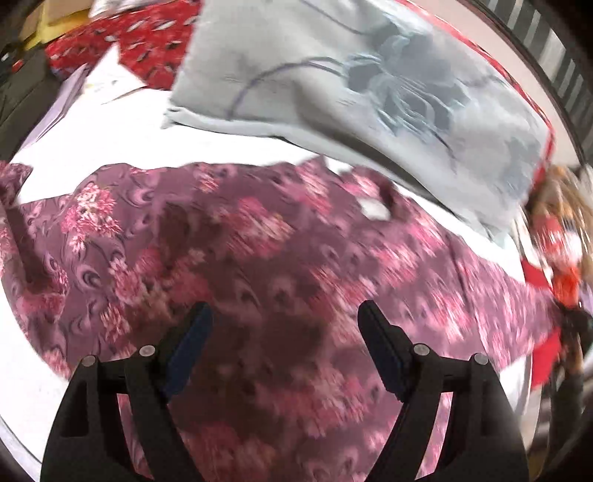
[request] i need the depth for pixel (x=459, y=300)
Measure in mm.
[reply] Estimated at 206 mm.
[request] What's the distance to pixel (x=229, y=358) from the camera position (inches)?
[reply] The camera is 5.2 in from pixel (x=229, y=358).
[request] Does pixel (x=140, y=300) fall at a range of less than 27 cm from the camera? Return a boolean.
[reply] true
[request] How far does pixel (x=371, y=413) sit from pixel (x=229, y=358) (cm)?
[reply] 11.9 cm or so.
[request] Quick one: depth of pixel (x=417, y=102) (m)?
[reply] Estimated at 0.199 m.
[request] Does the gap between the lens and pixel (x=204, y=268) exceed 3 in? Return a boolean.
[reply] true
